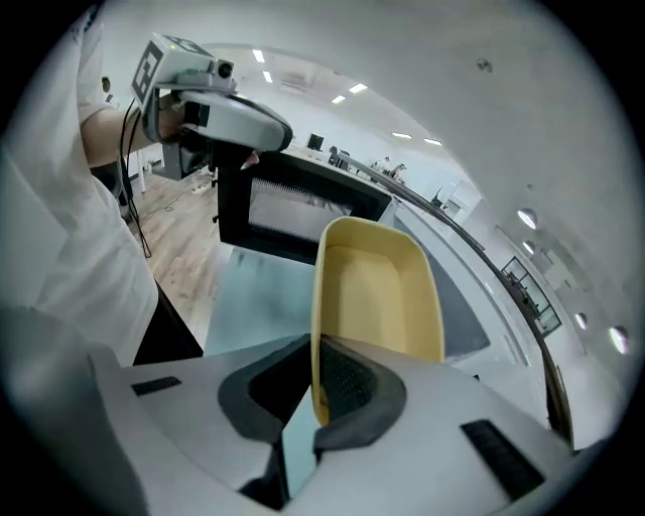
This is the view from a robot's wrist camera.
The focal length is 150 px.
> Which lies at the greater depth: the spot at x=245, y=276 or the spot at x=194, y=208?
The spot at x=194, y=208, it's more distant.
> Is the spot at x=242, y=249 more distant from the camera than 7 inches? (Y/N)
Y.
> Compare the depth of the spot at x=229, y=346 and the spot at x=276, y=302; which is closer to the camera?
The spot at x=229, y=346, by the look of it.
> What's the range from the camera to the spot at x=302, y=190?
Maybe 11.0 inches.
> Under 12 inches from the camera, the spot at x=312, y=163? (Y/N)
Y.
